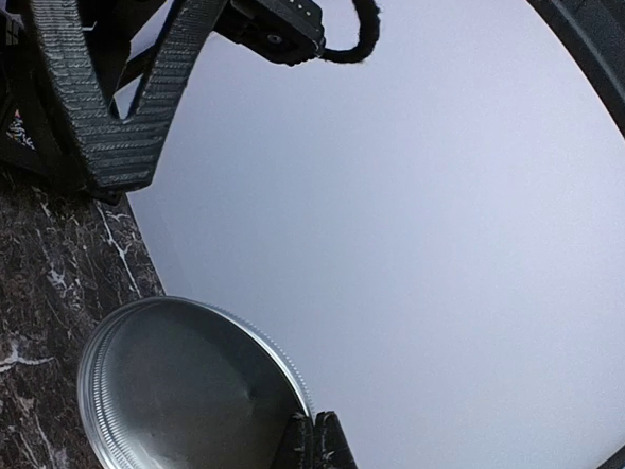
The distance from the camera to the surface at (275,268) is 22.9 in.
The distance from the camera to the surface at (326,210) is 23.2 in.
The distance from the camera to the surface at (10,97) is 9.6 in.
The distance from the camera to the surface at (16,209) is 11.8 in.
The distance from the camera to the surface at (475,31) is 24.0 in.
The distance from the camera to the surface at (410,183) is 23.1 in.
